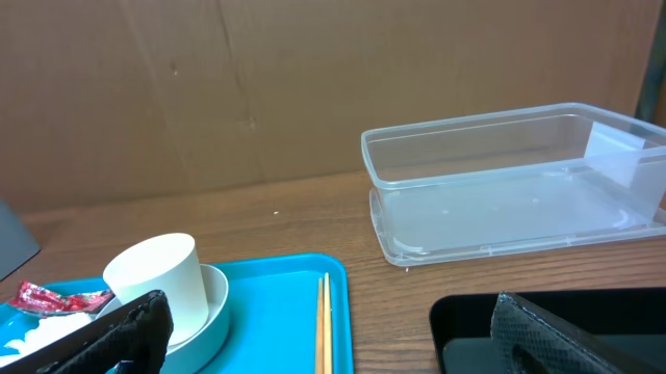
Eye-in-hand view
I'm trying to figure out the layout here. Is the bowl at (190, 353) on the left or the right of the red wrapper at (37, 301) in the photo? Return JSON.
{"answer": "right"}

Which way, left or right, should the bowl at (190, 353) be dragged across the image to reach the black tray at (620, 315)? Return JSON.
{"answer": "right"}

